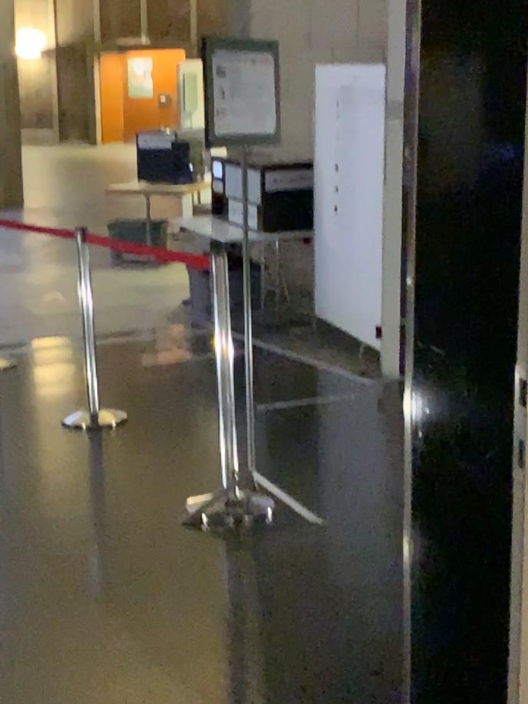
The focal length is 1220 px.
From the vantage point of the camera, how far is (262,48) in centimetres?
455

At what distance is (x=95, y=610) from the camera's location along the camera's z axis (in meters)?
3.78

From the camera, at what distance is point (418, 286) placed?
7.31ft

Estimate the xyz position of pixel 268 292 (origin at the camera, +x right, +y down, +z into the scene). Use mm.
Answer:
(17, -229, 4692)

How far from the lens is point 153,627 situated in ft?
12.0

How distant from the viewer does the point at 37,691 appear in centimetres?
321

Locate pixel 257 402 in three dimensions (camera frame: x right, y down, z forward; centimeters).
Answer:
(-3, 19, 471)

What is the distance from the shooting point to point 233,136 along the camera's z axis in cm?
460

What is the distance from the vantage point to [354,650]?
3.45 m

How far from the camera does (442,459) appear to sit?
221 cm

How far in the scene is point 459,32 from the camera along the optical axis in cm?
199
